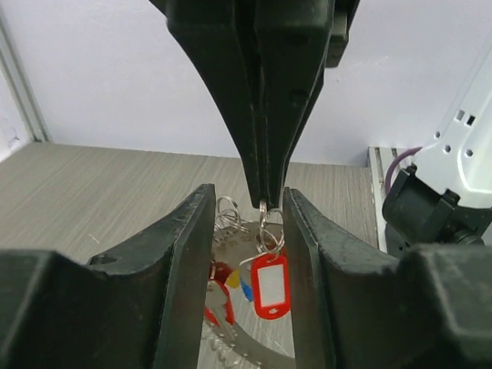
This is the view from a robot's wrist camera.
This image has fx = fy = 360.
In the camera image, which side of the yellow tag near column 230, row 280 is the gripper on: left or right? right
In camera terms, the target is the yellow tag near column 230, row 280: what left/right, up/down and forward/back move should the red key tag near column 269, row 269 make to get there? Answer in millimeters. 22 left, then 9 down, then 9 forward
